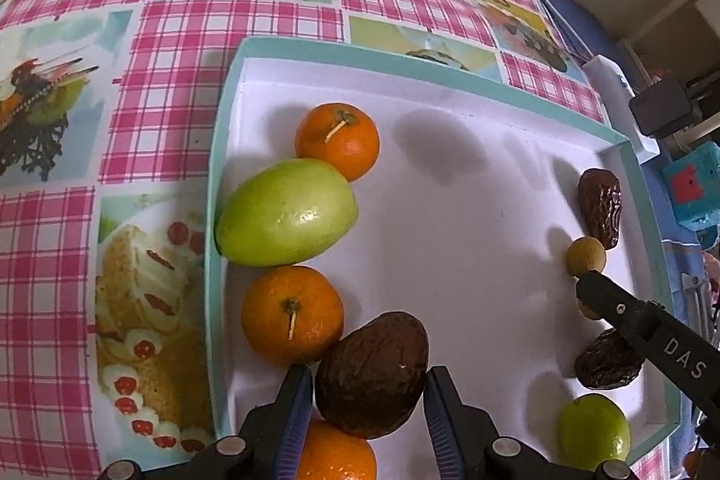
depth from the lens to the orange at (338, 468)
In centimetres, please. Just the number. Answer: 11.1
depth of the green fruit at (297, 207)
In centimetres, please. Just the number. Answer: 12.5
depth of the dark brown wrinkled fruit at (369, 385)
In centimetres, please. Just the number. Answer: 10.7
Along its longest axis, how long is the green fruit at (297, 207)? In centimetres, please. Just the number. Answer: 5.2
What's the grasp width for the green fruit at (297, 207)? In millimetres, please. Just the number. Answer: 35
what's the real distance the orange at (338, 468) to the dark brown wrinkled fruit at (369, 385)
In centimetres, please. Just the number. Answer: 3.2
